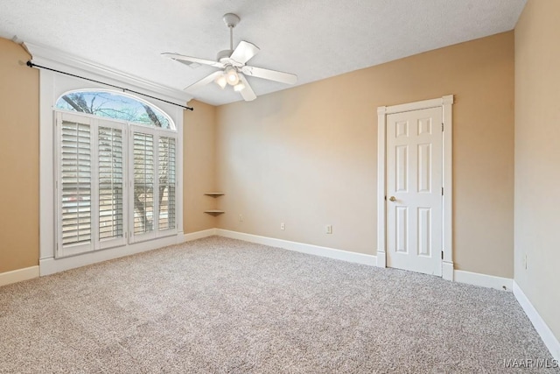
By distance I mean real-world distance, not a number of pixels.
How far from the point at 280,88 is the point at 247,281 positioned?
3.11 m

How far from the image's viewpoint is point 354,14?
240 cm

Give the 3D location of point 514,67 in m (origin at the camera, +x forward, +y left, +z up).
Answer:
(2.61, -2.41, 1.23)

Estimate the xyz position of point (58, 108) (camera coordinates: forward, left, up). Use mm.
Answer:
(3244, 2823, 1002)

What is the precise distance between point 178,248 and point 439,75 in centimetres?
454

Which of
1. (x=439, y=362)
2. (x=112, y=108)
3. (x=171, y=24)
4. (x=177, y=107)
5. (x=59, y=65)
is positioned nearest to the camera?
(x=439, y=362)

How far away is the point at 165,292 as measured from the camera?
2658 millimetres

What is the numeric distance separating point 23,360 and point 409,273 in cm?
360

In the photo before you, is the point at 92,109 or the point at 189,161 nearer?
the point at 92,109

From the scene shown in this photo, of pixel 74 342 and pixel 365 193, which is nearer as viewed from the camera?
pixel 74 342

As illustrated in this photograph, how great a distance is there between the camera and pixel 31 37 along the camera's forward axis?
278 cm

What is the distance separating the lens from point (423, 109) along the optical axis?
10.2 feet

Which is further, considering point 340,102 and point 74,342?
point 340,102

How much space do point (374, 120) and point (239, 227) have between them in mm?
3131

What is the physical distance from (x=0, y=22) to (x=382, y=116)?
429 cm

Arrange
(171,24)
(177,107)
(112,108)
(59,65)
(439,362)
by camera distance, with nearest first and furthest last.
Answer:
(439,362) < (171,24) < (59,65) < (112,108) < (177,107)

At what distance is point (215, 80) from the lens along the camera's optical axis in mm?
2645

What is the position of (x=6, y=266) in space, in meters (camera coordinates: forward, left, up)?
(2.87, 3.08, -0.90)

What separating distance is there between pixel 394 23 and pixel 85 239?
14.9ft

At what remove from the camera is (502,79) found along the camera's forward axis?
2.68 meters

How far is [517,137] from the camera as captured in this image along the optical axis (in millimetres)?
2537

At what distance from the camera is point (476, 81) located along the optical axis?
111 inches

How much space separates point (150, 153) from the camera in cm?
428
